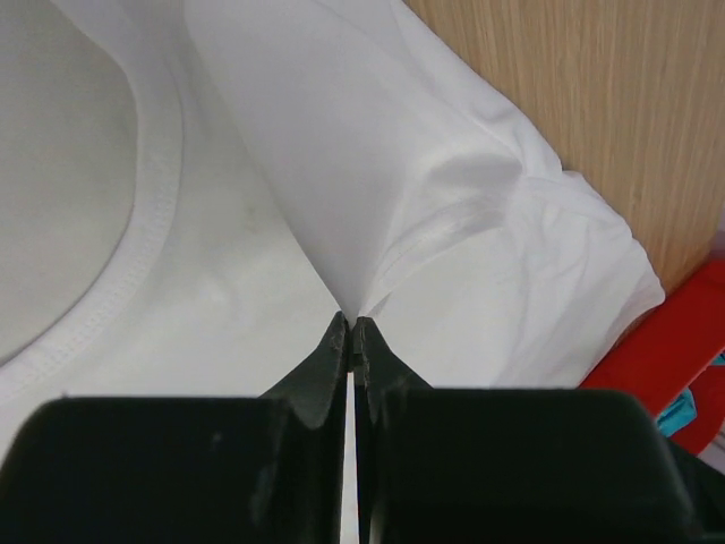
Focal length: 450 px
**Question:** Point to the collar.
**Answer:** (148,227)

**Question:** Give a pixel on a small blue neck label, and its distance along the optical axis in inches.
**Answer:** not in the image

